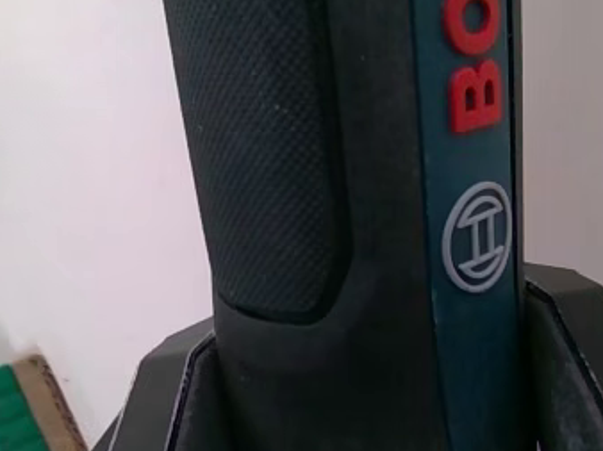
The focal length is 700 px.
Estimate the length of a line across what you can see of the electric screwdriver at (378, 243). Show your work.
Actual size ≈ 3.3 cm
Opposite edges: (207, 250), (519, 238)
Apparent size = sqrt((519 - 207)^2 + (250 - 238)^2) = 312 px
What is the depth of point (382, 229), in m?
0.064
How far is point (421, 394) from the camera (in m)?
0.070
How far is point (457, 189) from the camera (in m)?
0.066
